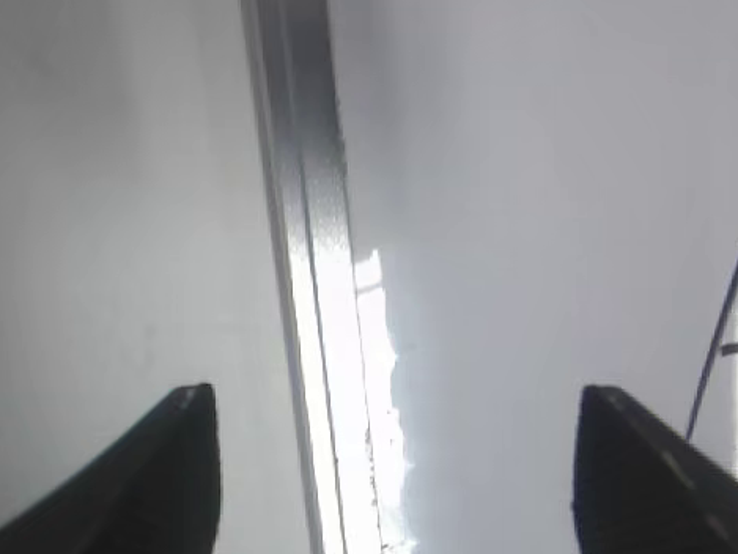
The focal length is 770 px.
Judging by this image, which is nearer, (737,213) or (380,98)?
(380,98)

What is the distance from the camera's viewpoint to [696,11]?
19.0cm

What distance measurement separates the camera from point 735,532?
0.079m

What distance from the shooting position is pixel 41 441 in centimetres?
19.9

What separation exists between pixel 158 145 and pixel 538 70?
94 mm

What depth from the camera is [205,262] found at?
0.632 feet

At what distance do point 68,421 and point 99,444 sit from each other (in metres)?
0.010

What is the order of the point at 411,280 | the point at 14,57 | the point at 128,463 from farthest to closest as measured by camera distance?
the point at 411,280 → the point at 14,57 → the point at 128,463

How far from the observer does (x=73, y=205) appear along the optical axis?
18.3 centimetres

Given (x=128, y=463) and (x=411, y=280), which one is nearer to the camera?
(x=128, y=463)

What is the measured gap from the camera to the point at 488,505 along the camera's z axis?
0.222 metres

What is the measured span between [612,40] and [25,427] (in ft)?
0.571

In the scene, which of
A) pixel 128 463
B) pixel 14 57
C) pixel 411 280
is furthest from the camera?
pixel 411 280

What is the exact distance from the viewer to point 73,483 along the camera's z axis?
0.091m

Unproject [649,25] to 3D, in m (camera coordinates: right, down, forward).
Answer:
(0.069, -0.062, 0.189)

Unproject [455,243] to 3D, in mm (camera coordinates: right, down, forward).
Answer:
(22, -9, 197)

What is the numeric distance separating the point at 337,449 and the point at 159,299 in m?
0.061

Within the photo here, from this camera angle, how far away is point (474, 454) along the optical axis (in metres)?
0.216

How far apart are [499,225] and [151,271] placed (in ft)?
0.289

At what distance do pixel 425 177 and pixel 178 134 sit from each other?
0.198 feet

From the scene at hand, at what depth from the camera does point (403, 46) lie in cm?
18.0

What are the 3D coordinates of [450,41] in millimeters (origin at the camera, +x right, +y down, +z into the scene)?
(19, -56, 181)
